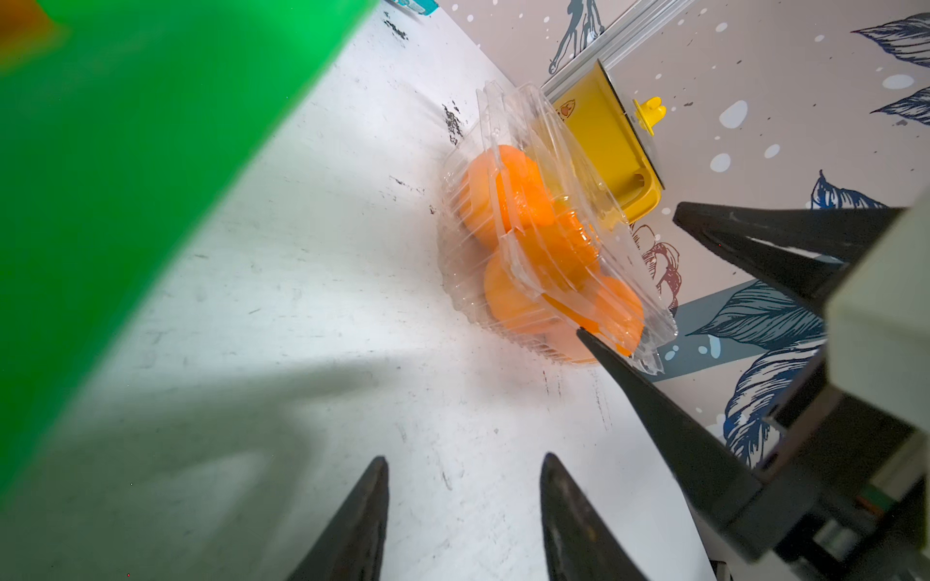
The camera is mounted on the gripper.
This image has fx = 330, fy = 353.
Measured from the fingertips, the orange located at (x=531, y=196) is 14.0cm away.
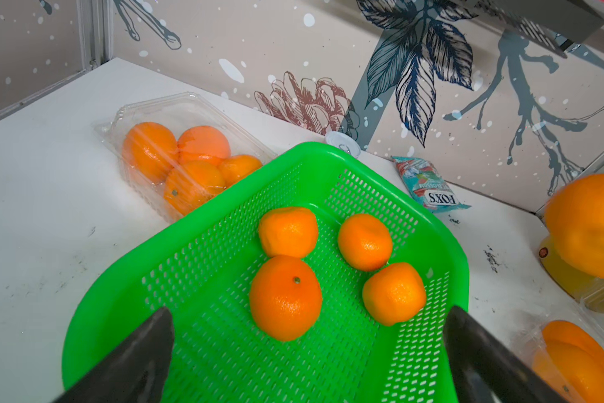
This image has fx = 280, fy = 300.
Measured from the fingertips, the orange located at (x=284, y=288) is 19.3cm away.
